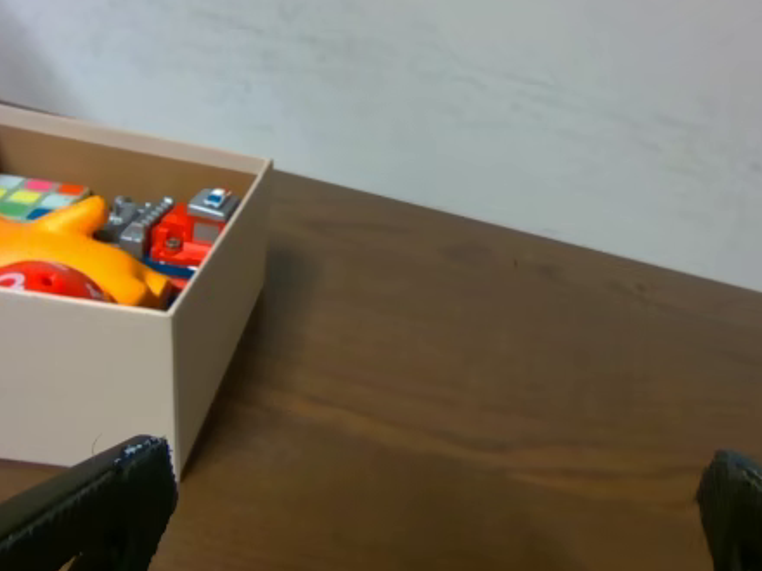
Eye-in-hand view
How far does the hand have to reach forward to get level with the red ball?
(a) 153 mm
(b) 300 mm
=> (a) 153 mm
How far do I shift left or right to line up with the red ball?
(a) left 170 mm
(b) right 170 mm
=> (a) left 170 mm
